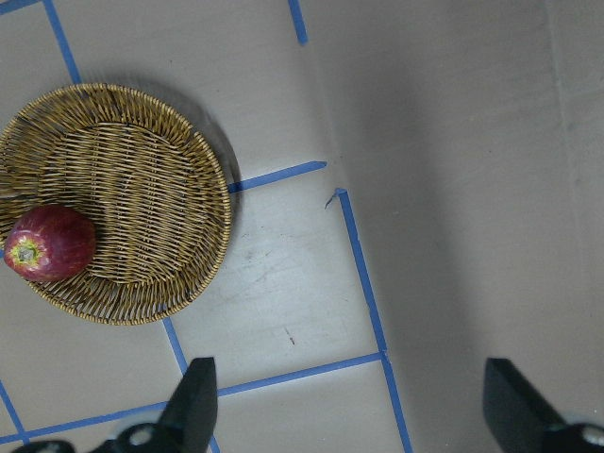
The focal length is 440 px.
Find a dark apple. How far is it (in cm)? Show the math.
Location: (50, 243)
Edges: (50, 205), (50, 281)
Apparent size = 281 − 205 = 76 px
Physical size ≈ 7.5 cm
Distance from the camera = focal length × physical size ÷ apparent size = 440 × 7.5 ÷ 76 = 43.4 cm
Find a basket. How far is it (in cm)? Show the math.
Location: (124, 142)
Edges: (116, 85), (116, 324)
Apparent size = 324 − 85 = 239 px
Physical size ≈ 25.0 cm
Distance from the camera = focal length × physical size ÷ apparent size = 440 × 25.0 ÷ 239 = 46.0 cm
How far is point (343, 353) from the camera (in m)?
0.509
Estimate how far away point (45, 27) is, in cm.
44.0
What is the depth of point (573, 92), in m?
0.445
